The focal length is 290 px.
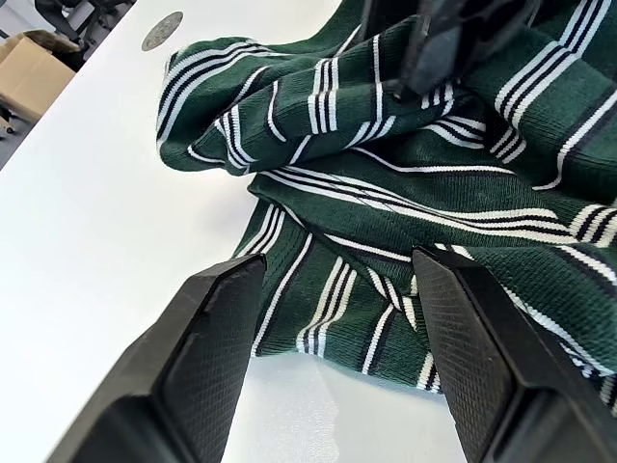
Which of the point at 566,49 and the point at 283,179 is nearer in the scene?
the point at 566,49

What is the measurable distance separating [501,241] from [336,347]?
68mm

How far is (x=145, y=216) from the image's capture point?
205 mm

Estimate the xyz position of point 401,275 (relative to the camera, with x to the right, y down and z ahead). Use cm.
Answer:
(3.0, 1.0, 10.4)

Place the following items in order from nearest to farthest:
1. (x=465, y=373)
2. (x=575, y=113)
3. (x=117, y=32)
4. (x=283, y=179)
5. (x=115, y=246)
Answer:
(x=465, y=373)
(x=575, y=113)
(x=283, y=179)
(x=115, y=246)
(x=117, y=32)

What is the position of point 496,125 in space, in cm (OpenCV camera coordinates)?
(6.9, -4.7, 11.3)

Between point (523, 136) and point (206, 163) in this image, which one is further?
point (206, 163)

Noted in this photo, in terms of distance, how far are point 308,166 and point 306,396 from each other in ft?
0.332

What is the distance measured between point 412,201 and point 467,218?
2.1cm

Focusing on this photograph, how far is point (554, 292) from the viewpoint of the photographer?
7.6cm

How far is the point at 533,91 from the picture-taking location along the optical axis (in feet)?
0.325

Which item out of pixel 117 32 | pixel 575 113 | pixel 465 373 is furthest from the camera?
pixel 117 32

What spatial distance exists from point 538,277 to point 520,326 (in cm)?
3.0

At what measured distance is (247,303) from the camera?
86 mm

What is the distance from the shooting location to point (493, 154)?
4.45 inches

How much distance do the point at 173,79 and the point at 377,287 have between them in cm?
13.2

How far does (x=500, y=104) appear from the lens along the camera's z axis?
0.105 meters

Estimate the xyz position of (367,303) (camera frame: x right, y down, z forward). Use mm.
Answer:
(18, 21, 108)

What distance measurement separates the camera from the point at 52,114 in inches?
13.68

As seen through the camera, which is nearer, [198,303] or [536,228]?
[198,303]

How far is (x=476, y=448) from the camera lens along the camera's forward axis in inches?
2.45

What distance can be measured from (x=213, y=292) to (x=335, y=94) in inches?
3.58

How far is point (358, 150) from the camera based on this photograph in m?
0.135
